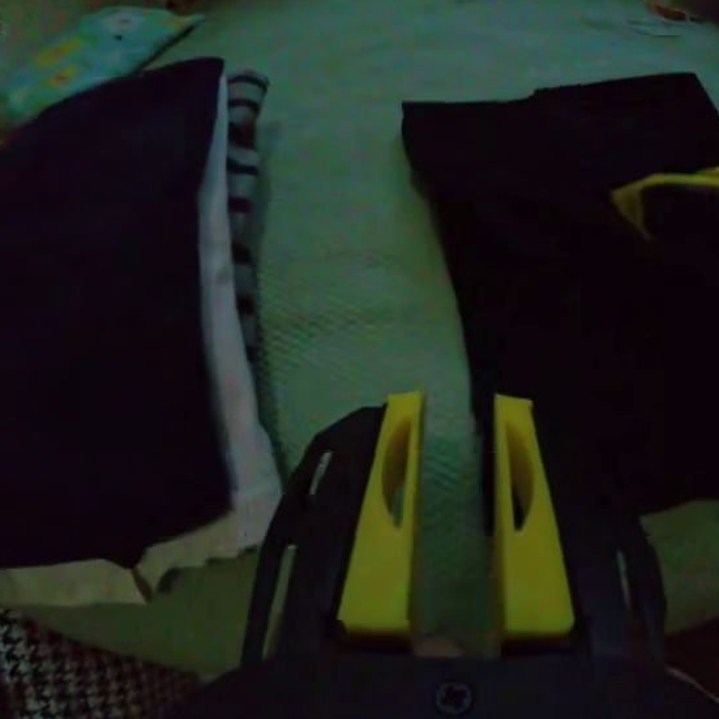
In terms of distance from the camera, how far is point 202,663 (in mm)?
261

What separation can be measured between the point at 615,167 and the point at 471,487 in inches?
14.05

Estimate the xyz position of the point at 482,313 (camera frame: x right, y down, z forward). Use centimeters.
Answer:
(9.7, -3.9, 28.4)

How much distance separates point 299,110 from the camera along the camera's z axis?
0.440 m

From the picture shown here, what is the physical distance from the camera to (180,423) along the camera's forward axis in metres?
0.213

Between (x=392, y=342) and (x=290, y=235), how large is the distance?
15.2 cm

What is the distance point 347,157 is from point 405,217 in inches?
4.50

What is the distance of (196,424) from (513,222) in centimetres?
29.5

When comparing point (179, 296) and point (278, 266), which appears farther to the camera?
point (278, 266)

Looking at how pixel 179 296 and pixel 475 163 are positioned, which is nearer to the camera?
pixel 179 296

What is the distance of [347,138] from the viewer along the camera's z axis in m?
0.392

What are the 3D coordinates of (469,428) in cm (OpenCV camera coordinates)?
(8.0, 5.0, 25.7)

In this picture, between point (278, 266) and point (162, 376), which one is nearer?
point (162, 376)

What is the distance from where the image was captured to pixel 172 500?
199 millimetres

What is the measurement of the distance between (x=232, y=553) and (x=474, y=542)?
0.185 metres

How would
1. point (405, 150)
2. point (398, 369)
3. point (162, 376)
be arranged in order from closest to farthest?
point (162, 376) → point (398, 369) → point (405, 150)

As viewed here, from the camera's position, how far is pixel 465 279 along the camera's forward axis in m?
0.298

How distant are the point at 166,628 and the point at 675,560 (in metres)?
0.442

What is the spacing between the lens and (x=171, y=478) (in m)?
0.201

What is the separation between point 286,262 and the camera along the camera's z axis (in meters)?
0.338

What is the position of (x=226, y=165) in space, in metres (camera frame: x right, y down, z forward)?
(-0.125, -0.172, 0.304)

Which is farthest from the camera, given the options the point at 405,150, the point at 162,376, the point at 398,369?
the point at 405,150

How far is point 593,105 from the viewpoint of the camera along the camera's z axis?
0.342m
